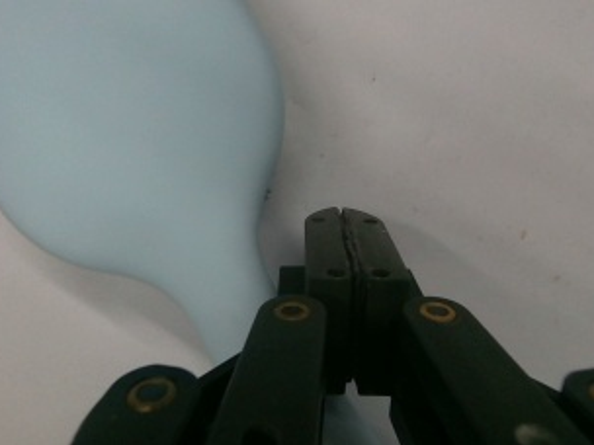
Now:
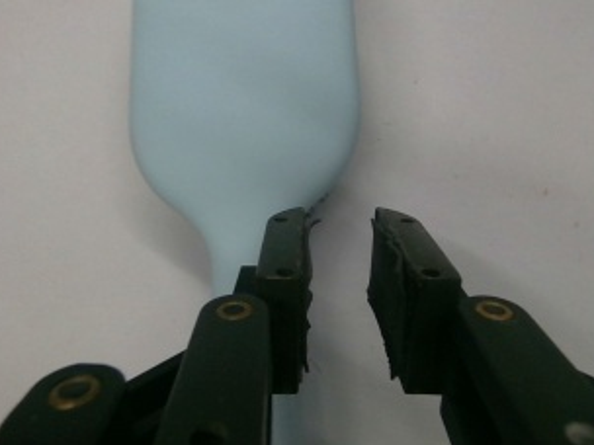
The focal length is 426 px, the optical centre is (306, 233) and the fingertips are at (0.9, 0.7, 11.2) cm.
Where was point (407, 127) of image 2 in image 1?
[359, 139]
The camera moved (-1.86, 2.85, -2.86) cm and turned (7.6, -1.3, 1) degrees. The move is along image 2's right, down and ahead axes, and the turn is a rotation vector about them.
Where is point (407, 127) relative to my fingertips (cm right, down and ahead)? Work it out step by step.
Same point in image 1: (359, 139)
Lens distortion: small
With the camera's turn undone = (359, 139) rotated by (-7.6, 1.3, -1) degrees = (367, 196)
Shift in y = 196 − 127 = 69 px
Pixels from centre = 196 − 233 = -37 px
Depth = (focal length × move down − pixels from centre × move ahead) ÷ shift = (426 × 2.85 − (-37) × (-2.86)) ÷ 69 = (1214.1 − 105.82) ÷ 69 = 1108.28 ÷ 69 = 16.1 cm
Right of the camera = (x − centre x) × depth ÷ focal length = (407 − 306) × 16.1 ÷ 426 = 3.8 cm
Down from the camera = (y − centre y) × depth ÷ focal length = (127 − 233) × 16.1 ÷ 426 = -4.0 cm
Offset = (right, down, depth) − fingertips = (3.8, -4.0, 16.1) − (0.9, 0.7, 11.2) = (2.9, -4.7, 4.9) cm
Would closing now pinch that exact spot? no
